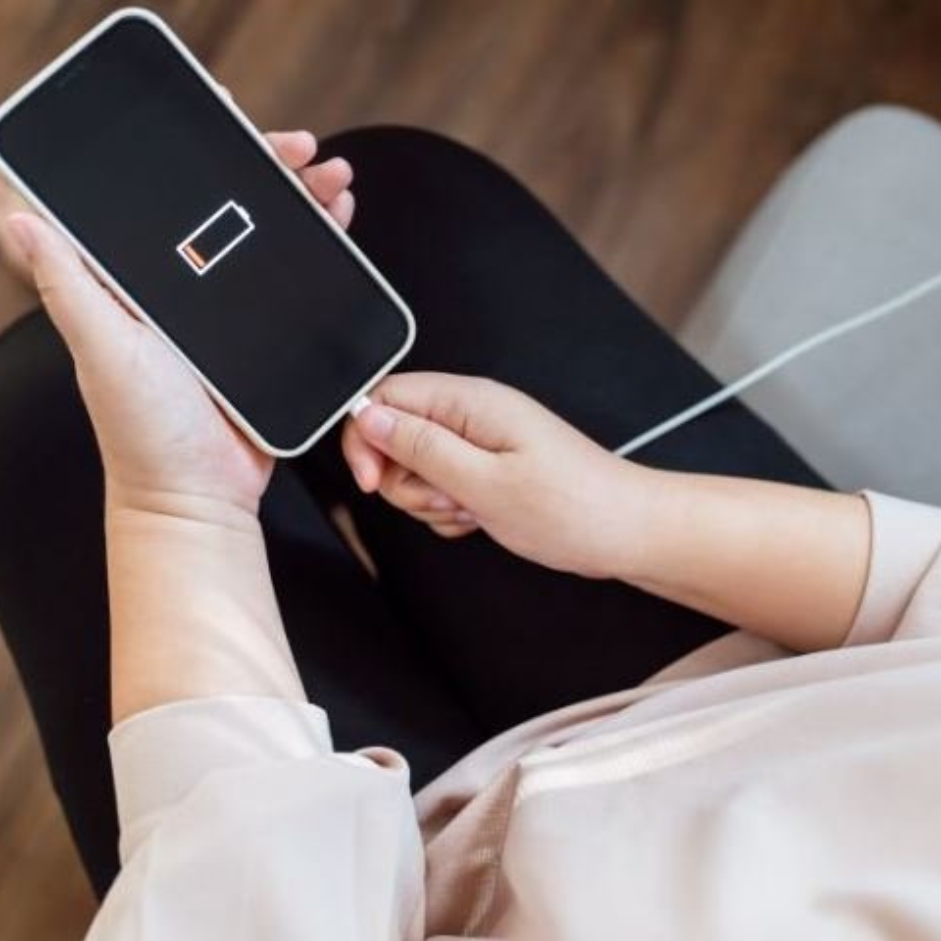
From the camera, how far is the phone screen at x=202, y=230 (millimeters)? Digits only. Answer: 609
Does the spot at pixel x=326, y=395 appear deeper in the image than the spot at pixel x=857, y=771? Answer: yes
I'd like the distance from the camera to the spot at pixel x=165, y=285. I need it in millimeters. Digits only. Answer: 602
